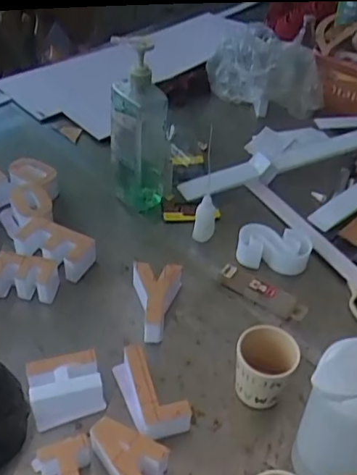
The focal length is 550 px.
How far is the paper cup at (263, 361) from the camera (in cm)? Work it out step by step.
Edges: (264, 324), (264, 409)
Real size: about 10.5 cm
Size in pixels = 409 - 324 = 85 px
Depth = focal length * real size / size in pixels = 550 * 10.5 / 85 = 67.9 cm
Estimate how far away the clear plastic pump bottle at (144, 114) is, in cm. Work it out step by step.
Edges: (140, 37), (139, 211)
Real size: about 28.4 cm
Size in pixels = sqrt((140 - 139)^2 + (211 - 37)^2) = 174 px
Depth = focal length * real size / size in pixels = 550 * 28.4 / 174 = 89.8 cm
